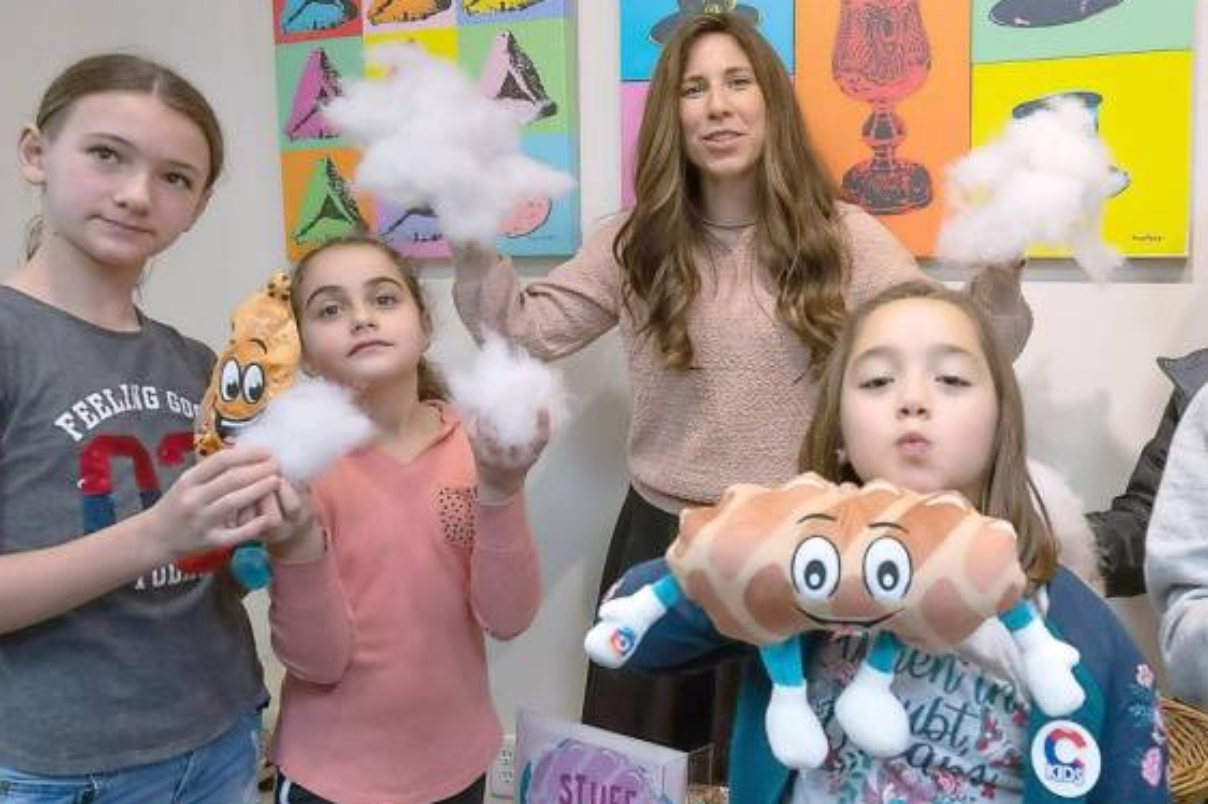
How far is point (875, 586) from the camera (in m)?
0.850
